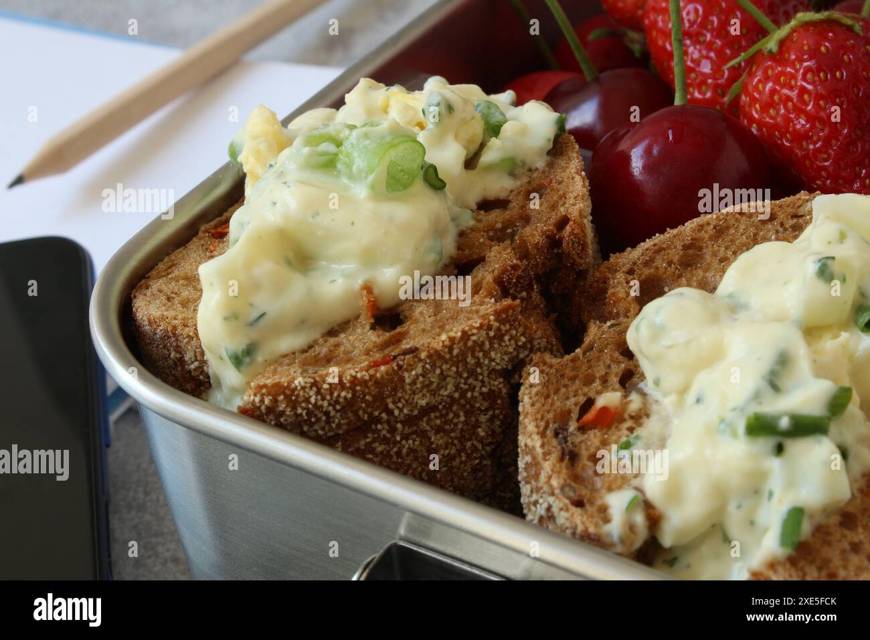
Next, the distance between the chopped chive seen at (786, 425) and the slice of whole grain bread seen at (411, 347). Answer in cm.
About 5.3cm

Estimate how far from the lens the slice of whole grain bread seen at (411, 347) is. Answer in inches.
About 8.0in

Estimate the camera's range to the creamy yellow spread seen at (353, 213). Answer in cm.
About 20.7cm

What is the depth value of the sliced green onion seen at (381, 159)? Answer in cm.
About 20.9cm

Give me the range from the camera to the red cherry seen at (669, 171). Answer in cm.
About 23.7cm

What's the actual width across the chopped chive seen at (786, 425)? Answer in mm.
About 3mm

